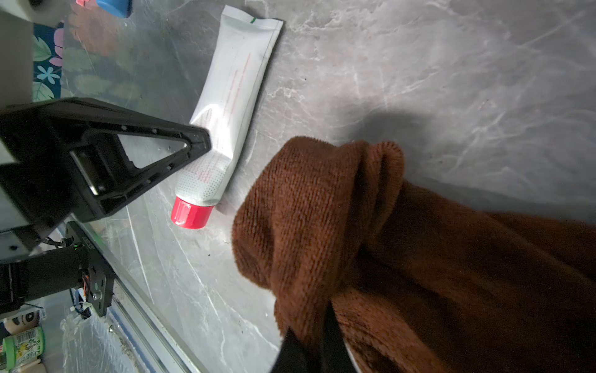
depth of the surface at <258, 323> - 0.171 metres
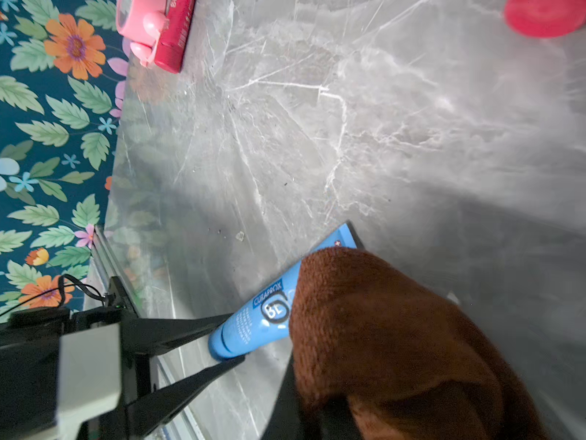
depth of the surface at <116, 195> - 0.536 metres
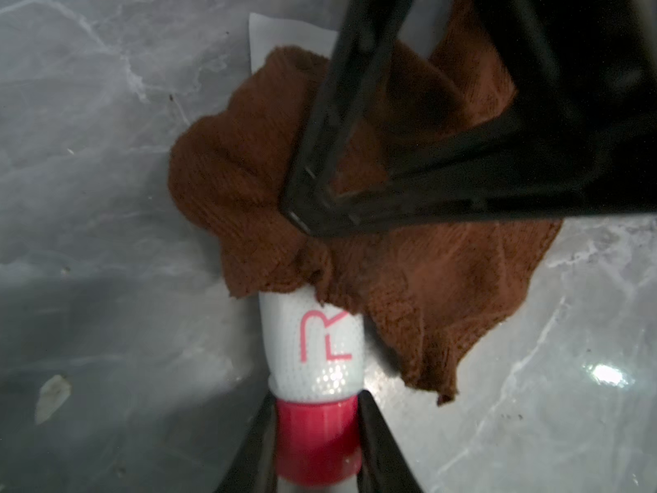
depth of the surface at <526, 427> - 0.114 metres
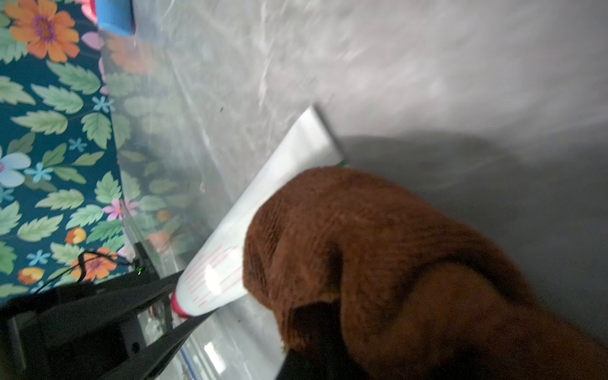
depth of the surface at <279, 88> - 0.100 metres
